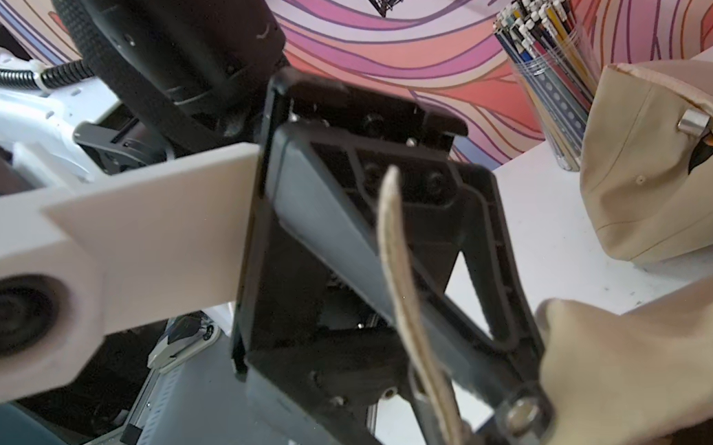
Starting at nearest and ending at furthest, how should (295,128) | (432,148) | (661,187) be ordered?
(295,128)
(432,148)
(661,187)

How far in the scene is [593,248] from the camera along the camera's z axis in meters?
0.440

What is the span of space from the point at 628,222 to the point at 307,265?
359 millimetres

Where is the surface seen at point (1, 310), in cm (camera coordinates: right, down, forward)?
(-7.0, 1.7, 10.9)

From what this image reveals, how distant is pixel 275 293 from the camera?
0.504ft

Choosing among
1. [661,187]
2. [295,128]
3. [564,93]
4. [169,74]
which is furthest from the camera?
[564,93]

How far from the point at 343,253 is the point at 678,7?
2.133 ft

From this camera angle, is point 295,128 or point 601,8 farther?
point 601,8

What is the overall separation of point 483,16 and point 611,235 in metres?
0.340

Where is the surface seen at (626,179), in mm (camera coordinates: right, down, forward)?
(261, -40, 410)

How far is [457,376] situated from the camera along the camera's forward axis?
0.101 m

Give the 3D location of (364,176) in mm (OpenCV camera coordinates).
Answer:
(3, -11, 124)

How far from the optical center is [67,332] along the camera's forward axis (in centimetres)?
11.7

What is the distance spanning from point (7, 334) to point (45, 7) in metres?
0.708

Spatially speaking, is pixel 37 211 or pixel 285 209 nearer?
pixel 37 211

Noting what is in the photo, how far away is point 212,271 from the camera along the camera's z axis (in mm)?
154

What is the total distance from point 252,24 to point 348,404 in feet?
0.475

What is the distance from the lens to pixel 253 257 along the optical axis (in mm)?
151

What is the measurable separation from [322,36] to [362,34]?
56 millimetres

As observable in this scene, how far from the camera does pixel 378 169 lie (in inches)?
4.94

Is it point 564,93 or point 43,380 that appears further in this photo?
point 564,93

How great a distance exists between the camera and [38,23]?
70.1 cm

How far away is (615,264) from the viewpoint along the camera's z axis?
0.409m
